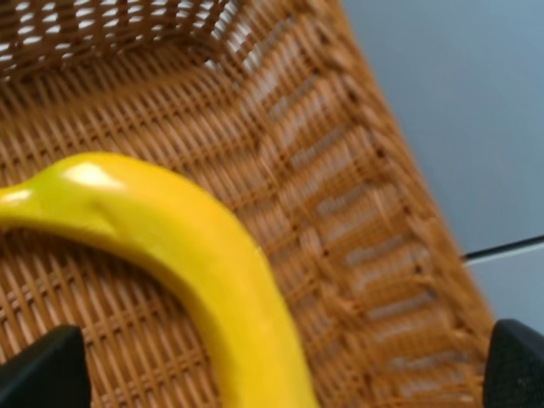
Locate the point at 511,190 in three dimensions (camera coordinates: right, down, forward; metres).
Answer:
(0.158, -0.009, 0.348)

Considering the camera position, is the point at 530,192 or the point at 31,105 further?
the point at 530,192

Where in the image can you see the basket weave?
(357, 212)

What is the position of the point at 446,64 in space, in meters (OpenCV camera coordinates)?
(0.110, -0.090, 0.333)

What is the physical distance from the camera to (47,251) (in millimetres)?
194

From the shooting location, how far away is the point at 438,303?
0.730 ft

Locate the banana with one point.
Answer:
[195, 256]

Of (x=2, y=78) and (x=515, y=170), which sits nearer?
(x=2, y=78)

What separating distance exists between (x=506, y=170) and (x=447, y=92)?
0.07 meters

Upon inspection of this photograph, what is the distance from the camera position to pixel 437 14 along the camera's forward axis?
1.073 ft

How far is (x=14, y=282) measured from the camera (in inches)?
7.38

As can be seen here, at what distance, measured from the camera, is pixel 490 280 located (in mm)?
392

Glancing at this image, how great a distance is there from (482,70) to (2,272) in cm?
29.2

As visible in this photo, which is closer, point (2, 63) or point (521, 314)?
point (2, 63)

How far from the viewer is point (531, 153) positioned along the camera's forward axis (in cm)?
33.5

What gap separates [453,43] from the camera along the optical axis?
330 mm

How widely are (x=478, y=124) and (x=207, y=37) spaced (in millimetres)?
195

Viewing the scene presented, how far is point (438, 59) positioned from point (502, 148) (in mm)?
72

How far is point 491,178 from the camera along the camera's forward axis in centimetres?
34.8
